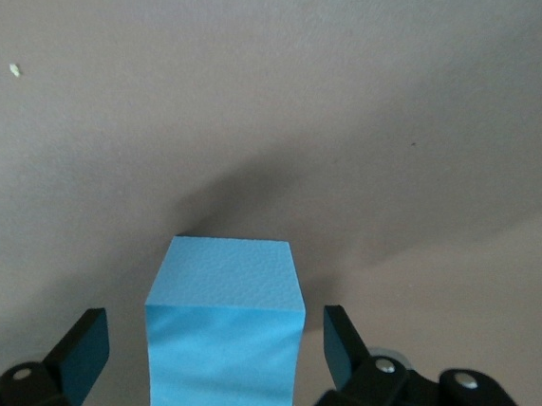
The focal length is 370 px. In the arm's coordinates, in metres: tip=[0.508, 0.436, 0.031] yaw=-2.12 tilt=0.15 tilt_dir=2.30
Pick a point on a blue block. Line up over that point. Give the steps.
Blue block: at (224, 322)
Going straight down, the gripper lands at: (216, 313)
Gap right in the image ≈ 0.006 m
Gap up in the image ≈ 0.017 m (measured in the arm's xy plane; from this camera angle, the point appears below the landing spot)
Image right, in the arm's axes = (cos(yaw), sin(yaw)) = (cos(-2.12), sin(-2.12)) = (-0.522, -0.853)
Image up, in the arm's axes = (-sin(yaw), cos(yaw)) = (0.853, -0.522)
Move = gap right * image right + gap up * image up = 0.006 * (-0.522, -0.853) + 0.017 * (0.853, -0.522) = (0.011, -0.014) m
New position = tip + move = (0.508, 0.436) + (0.011, -0.014) = (0.519, 0.422) m
Length of the move = sqrt(0.011^2 + (-0.014)^2) = 0.018 m
Already lined up (within 0.02 m)? 0.018 < 0.02, so yes
